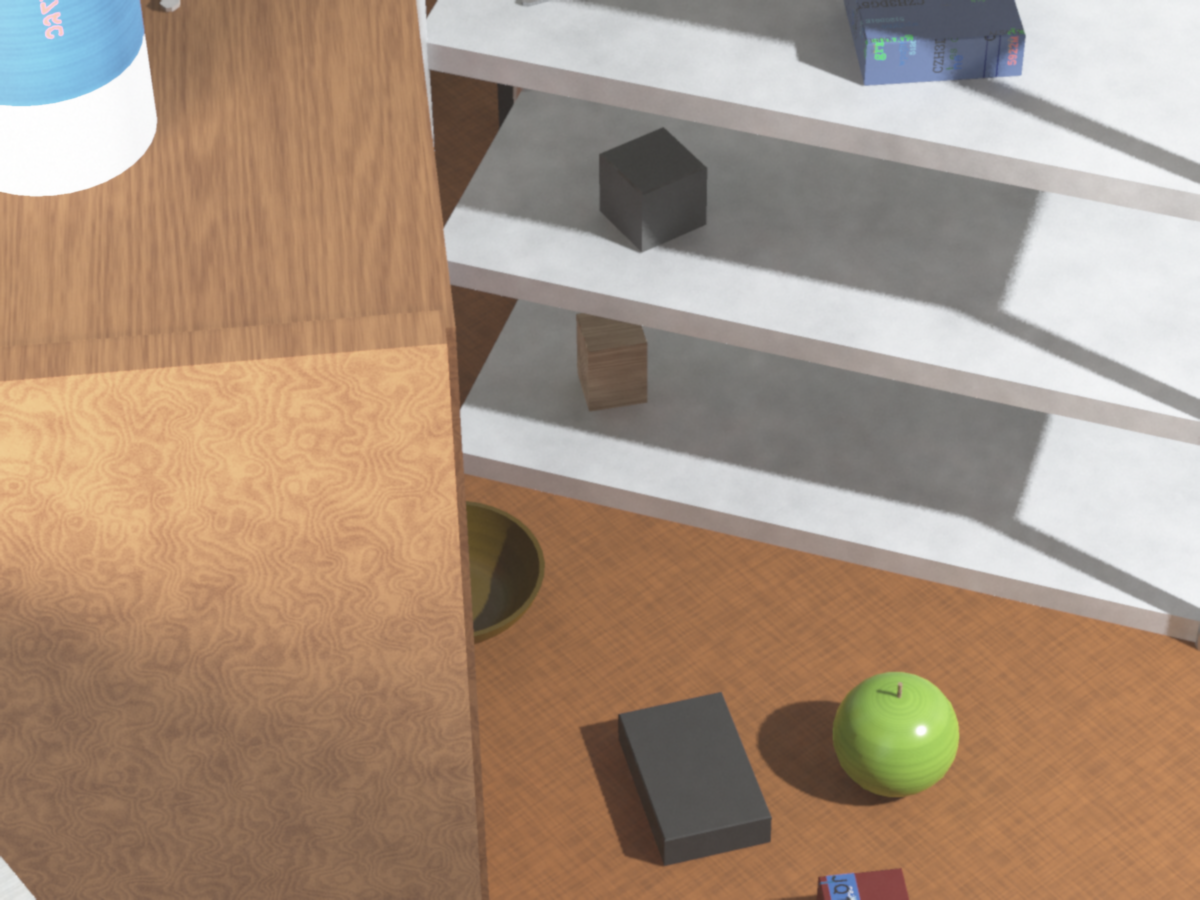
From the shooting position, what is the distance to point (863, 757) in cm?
160.5

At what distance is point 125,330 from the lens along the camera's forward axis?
3.378 feet

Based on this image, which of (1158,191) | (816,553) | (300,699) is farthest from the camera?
(816,553)

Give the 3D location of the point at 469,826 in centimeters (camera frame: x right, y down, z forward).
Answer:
(-5.2, 15.0, 120.6)

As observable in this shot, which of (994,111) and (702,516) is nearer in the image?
(994,111)

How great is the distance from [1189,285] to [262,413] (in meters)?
0.79

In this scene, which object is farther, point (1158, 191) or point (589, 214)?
point (589, 214)

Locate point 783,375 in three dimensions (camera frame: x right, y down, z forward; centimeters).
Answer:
(11.2, -4.6, 185.2)

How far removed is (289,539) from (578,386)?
2.546ft

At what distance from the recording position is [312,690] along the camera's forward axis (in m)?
1.14

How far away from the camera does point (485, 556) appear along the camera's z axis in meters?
1.76

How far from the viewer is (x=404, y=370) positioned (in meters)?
1.03

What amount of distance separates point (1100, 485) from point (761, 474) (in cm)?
19.9

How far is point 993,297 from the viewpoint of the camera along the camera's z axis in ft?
5.49

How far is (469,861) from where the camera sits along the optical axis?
1222 millimetres

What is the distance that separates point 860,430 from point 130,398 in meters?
0.85

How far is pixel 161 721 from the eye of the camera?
44.91 inches

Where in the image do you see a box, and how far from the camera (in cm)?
(694,778), 162.1 cm
